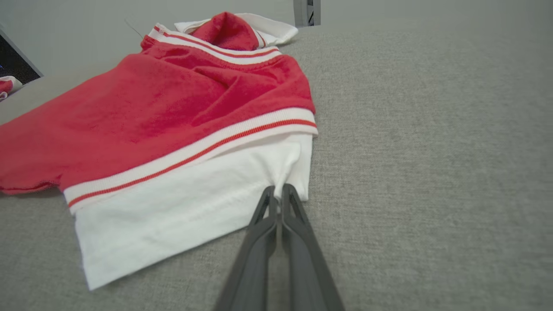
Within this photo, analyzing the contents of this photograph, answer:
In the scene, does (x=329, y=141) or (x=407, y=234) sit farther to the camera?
(x=329, y=141)

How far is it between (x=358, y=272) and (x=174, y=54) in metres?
0.219

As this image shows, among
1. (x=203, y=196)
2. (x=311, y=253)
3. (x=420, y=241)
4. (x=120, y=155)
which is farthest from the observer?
(x=120, y=155)

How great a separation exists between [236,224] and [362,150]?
0.080 metres

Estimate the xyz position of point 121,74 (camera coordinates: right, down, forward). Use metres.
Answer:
(-0.133, -0.084, 0.180)

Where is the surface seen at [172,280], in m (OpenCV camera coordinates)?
(-0.048, 0.051, 0.098)

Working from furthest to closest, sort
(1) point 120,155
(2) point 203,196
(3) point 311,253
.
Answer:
(1) point 120,155 > (2) point 203,196 > (3) point 311,253

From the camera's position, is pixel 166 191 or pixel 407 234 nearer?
pixel 407 234

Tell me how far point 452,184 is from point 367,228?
0.049 meters

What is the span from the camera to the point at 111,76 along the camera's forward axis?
0.629ft

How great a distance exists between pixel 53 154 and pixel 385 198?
221mm

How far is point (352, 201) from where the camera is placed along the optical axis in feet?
0.342

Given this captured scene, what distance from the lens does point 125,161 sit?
137mm

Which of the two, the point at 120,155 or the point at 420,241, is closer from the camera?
the point at 420,241

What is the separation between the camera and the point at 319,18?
1.788ft

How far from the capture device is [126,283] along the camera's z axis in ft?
0.331

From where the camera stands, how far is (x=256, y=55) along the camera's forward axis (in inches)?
7.08

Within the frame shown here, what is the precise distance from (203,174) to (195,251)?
40 mm

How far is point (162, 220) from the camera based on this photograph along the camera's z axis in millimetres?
112

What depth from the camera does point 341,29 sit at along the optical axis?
0.256 meters

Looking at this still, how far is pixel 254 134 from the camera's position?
128 mm

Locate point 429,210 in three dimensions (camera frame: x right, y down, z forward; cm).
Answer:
(7.1, 1.8, 9.6)

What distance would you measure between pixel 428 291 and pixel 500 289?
0.089 ft
